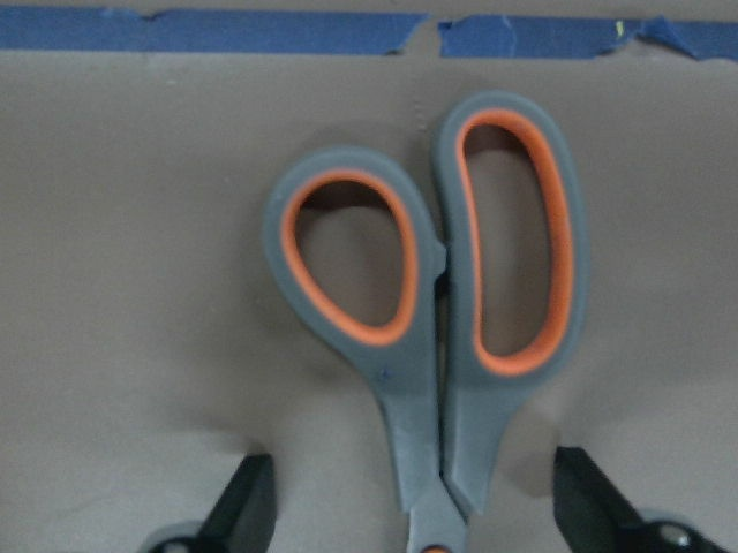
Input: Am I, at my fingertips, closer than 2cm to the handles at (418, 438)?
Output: no
